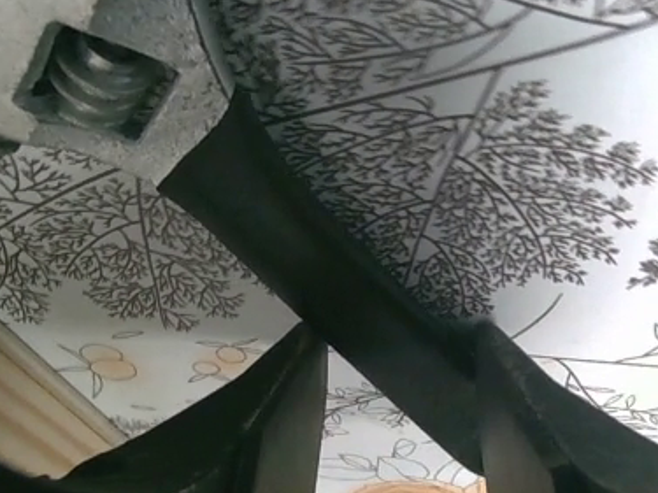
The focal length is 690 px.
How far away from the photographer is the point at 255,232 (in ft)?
0.37

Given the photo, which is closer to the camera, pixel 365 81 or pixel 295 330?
pixel 365 81

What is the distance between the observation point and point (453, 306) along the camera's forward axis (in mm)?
139

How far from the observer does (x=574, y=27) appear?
92 mm

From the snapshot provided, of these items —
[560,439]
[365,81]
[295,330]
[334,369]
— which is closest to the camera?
[560,439]

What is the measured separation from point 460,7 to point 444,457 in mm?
134

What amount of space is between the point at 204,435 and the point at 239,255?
0.04m

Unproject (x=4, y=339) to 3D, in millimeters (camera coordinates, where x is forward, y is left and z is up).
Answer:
(160, 71, -21)

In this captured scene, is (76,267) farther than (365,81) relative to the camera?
Yes

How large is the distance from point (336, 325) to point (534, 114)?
5.4 centimetres

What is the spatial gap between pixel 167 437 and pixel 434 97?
6.0cm

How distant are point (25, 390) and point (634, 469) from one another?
13.9 centimetres

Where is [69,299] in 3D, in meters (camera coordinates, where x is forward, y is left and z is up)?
(0.150, 0.054, -0.011)

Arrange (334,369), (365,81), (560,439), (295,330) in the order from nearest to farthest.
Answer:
(560,439), (365,81), (295,330), (334,369)

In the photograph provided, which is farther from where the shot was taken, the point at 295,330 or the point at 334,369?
the point at 334,369

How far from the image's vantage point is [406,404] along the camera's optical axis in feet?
0.48

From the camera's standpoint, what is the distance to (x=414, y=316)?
0.434 ft

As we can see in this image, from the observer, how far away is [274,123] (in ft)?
0.36

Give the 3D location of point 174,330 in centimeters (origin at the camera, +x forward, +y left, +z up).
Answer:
(15.5, 3.3, -1.9)

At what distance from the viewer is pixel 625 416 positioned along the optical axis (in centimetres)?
16.5

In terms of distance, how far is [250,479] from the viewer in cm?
7.7

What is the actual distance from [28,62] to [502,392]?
0.08 m

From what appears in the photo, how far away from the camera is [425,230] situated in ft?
0.41
